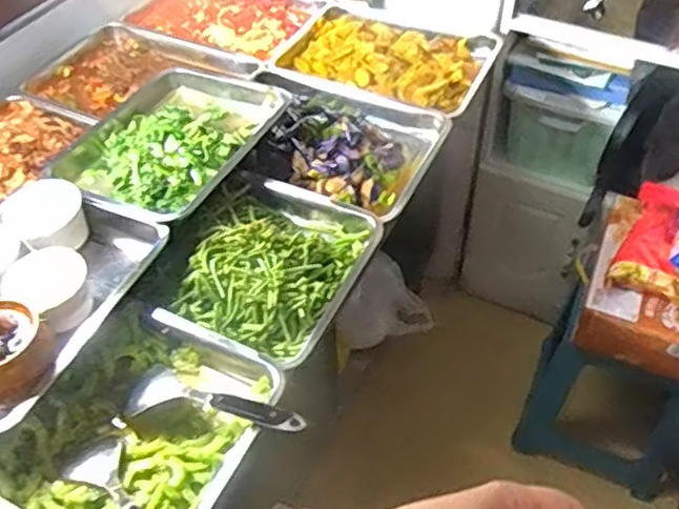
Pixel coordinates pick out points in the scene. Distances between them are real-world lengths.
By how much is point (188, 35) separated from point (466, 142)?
658 millimetres

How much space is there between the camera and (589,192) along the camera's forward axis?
4.979 feet

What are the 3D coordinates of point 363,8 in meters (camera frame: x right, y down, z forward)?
(0.050, -0.514, 1.419)

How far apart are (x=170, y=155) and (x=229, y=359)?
1.115 ft

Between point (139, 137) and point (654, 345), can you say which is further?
point (654, 345)

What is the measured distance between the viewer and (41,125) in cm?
113.5

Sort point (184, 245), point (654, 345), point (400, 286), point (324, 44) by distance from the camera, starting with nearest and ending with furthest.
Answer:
point (184, 245), point (654, 345), point (324, 44), point (400, 286)

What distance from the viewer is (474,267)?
5.884 feet

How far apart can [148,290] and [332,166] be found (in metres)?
0.362

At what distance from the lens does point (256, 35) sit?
138.6 cm

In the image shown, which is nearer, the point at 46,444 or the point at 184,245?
the point at 46,444

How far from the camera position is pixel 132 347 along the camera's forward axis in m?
0.859

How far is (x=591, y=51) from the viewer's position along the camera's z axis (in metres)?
1.354

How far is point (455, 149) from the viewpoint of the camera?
1581mm

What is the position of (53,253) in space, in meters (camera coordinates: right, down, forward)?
(-0.362, -0.001, 0.856)

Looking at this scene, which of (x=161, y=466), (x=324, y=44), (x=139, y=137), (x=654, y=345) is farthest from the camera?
(x=324, y=44)

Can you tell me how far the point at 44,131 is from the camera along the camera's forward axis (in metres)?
1.122

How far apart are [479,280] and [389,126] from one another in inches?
29.34

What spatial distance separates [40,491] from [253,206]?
0.470m

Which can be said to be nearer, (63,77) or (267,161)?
(267,161)

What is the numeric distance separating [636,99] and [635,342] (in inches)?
19.79

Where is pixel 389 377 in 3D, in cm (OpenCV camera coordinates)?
(14.2, 34.9, 193.1)

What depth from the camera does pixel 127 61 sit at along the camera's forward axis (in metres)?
1.331
